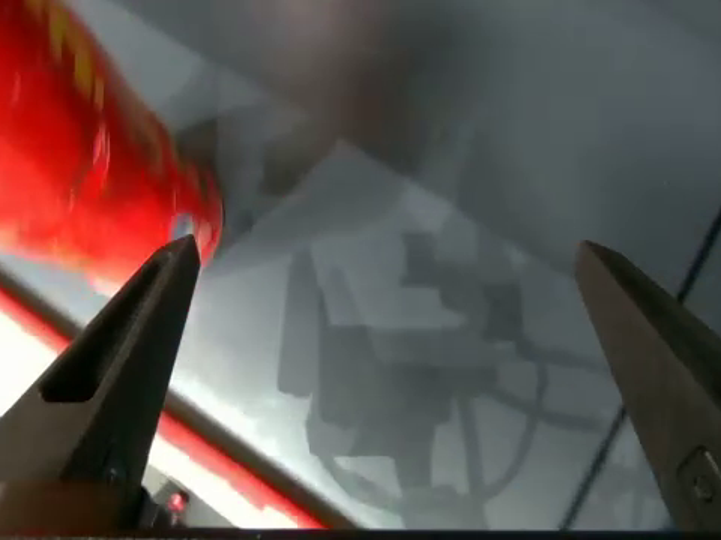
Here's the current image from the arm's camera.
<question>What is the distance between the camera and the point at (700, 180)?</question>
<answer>about 25 cm</answer>
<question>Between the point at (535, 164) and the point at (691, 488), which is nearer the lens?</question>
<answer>the point at (691, 488)</answer>
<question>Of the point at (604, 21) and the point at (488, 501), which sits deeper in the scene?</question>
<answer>the point at (604, 21)</answer>
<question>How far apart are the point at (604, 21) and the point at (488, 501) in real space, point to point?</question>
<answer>about 26 cm</answer>
